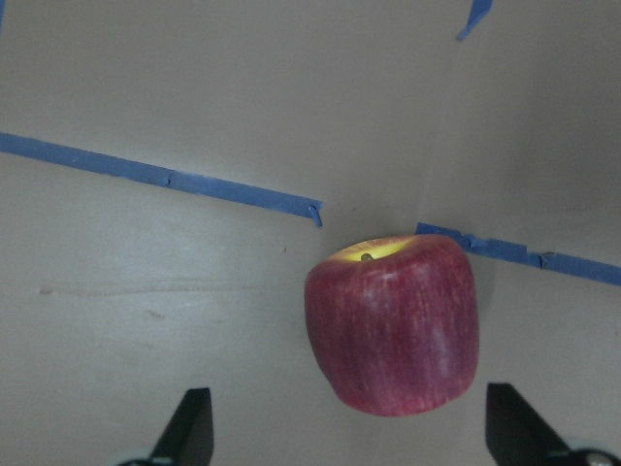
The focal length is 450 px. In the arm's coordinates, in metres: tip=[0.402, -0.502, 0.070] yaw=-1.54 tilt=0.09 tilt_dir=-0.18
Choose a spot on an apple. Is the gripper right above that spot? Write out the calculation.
Apple: at (391, 301)
Spot straight below the gripper: (341, 376)
Offset right in the picture: about 0.019 m
Offset up in the picture: about 0.031 m
Picture right, in the arm's axes = (cos(yaw), sin(yaw)) = (cos(-1.54), sin(-1.54)) = (0.031, -1.000)
Picture up, in the arm's axes = (-sin(yaw), cos(yaw)) = (1.000, 0.031)
Move = offset right * picture right + offset up * picture up = 0.019 * (0.031, -1.000) + 0.031 * (1.000, 0.031) = (0.032, -0.018) m
Target = tip + move = (0.402, -0.502) + (0.032, -0.018) = (0.434, -0.520) m
Length of the move = sqrt(0.032^2 + (-0.018)^2) = 0.037 m
Lined up (within 0.02 m)? 0.037 >= 0.02, so no
